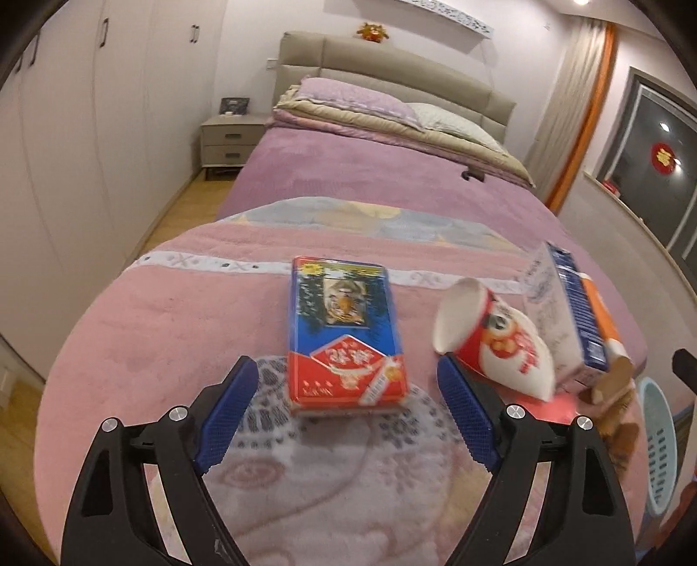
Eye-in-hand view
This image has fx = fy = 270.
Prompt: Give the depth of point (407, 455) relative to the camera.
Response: 11.8 centimetres.

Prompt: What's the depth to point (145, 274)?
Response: 15.0 centimetres.

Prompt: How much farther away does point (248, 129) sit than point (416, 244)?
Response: 118.4 centimetres.

